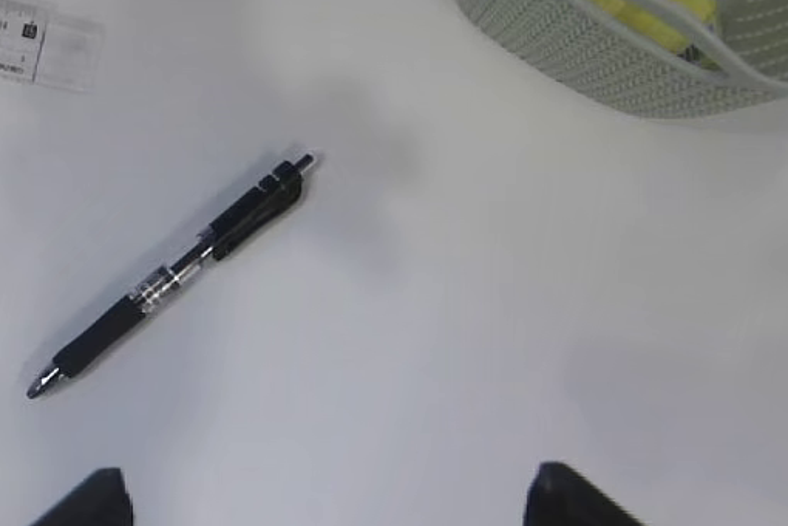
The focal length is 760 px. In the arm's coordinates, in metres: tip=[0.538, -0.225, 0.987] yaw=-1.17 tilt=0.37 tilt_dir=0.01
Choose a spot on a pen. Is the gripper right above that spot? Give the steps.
Pen: pixel (169, 274)
Spot straight below the gripper: (248, 348)
Gap right in the picture ≈ -0.032 m
Gap up in the picture ≈ 0.031 m
Picture right, in the arm's axes = (cos(yaw), sin(yaw)) = (cos(-1.17), sin(-1.17)) = (0.390, -0.921)
Picture up, in the arm's axes = (-sin(yaw), cos(yaw)) = (0.921, 0.390)
Move = gap right × picture right + gap up × picture up = -0.032 × (0.390, -0.921) + 0.031 × (0.921, 0.390) = (0.016, 0.042) m
New position = tip + move = (0.538, -0.225) + (0.016, 0.042) = (0.554, -0.183) m
Distance to move = √(0.016² + 0.042²) = 0.045 m
Lined up (within 0.02 m)? 0.045 ≥ 0.02, so no
